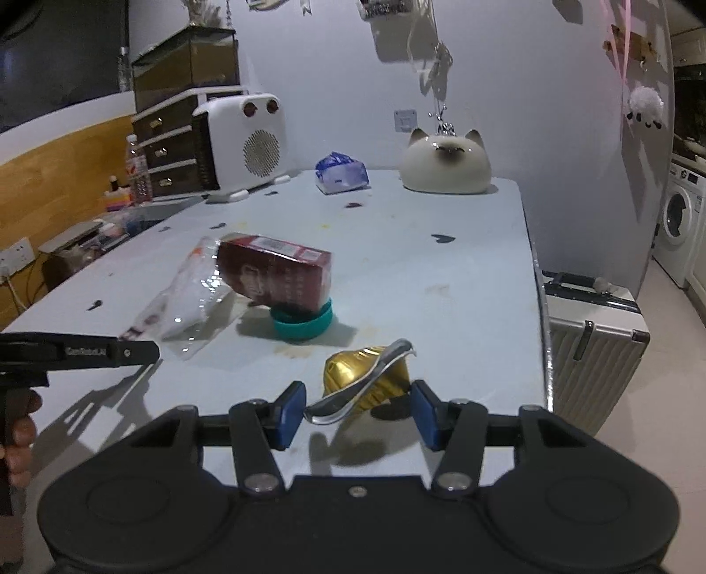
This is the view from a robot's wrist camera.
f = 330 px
Quick one: depth of the ribbed suitcase at column 591, row 344? Answer in a sentence. Answer: The image puts the ribbed suitcase at column 591, row 344 at a depth of 56.2 centimeters.
Is it the pale table at column 419, row 274 or the teal lid at column 302, row 324 that's farther from the camera? Answer in a sentence. Answer: Seen from the camera, of the pale table at column 419, row 274 and the teal lid at column 302, row 324 the further one is the pale table.
Camera distance of the dark red box at column 275, row 274? Answer in a sentence. Answer: The scene depth at the dark red box at column 275, row 274 is 23.0 centimeters.
Depth reading at the blue tissue pack at column 341, row 172? Answer in a sentence. Answer: The blue tissue pack at column 341, row 172 has a depth from the camera of 59.7 centimeters.
Check: the crumpled gold foil cup at column 353, row 370 nearer than 6 centimeters to camera? Reply YES or NO. Answer: NO
Find the real distance, not the image one, between the dark red box at column 275, row 274 and the cat-shaped ceramic at column 445, row 164. Answer in a sentence. Answer: The vector from the dark red box at column 275, row 274 to the cat-shaped ceramic at column 445, row 164 has a length of 43.5 centimeters.
